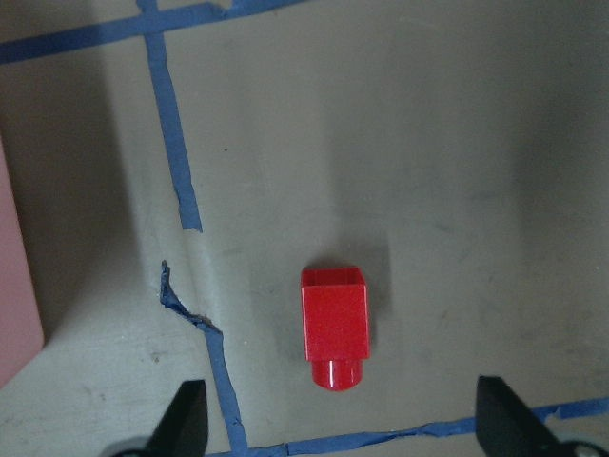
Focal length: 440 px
What is the true length of the red block at (335, 299), not its size in pixels?
(1) 60mm (2) 109mm (3) 18mm (4) 33mm
=> 1
For a two-finger grasp, how wide is the red block at (335, 299)?
(1) 15mm (2) 31mm
=> 2
What is the depth value of the red block at (335, 299)?
(1) 207mm (2) 291mm
=> 1
